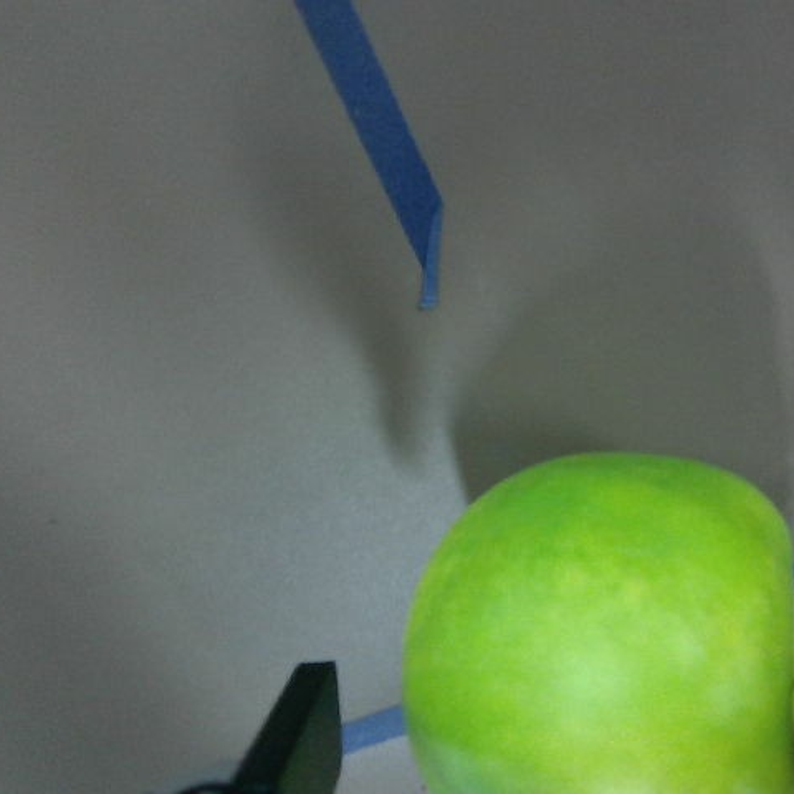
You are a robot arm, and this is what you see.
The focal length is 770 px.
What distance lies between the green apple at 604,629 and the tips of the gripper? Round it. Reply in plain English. 2 inches from the fingertips.
